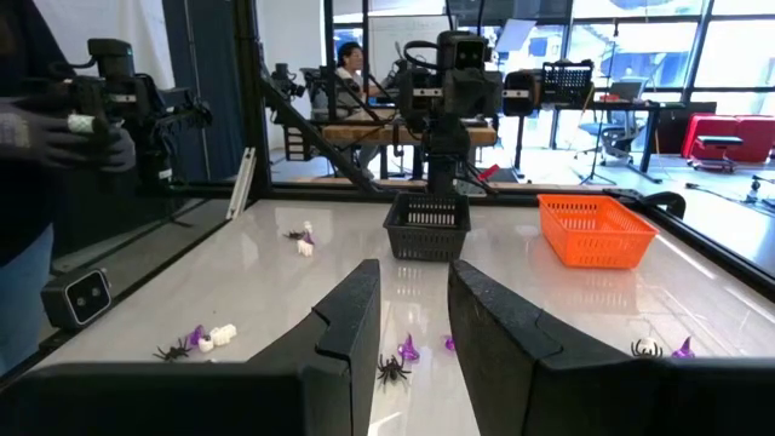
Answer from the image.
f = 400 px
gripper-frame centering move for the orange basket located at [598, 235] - 25 cm right, 13 cm down
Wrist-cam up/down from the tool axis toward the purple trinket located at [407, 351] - down
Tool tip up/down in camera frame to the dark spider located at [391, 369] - down
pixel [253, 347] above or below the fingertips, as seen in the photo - below
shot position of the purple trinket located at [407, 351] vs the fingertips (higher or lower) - lower
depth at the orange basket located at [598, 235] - 48 cm
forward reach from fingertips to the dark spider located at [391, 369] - 16 cm
